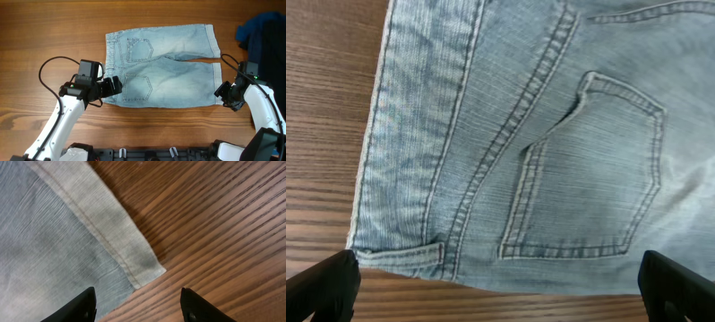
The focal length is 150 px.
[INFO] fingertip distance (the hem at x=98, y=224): 6.8 cm
